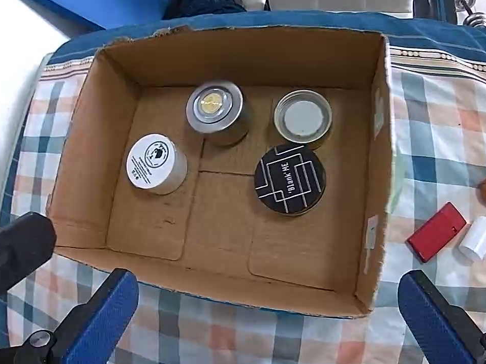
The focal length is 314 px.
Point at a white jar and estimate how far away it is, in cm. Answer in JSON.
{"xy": [156, 163], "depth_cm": 34.6}
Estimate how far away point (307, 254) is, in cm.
33.3
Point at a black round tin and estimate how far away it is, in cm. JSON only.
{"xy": [290, 179], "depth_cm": 32.3}
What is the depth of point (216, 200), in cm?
36.6
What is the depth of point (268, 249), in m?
0.34
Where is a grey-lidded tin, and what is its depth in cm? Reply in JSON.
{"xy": [303, 116], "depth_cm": 33.8}
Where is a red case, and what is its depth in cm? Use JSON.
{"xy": [436, 231], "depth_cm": 30.9}
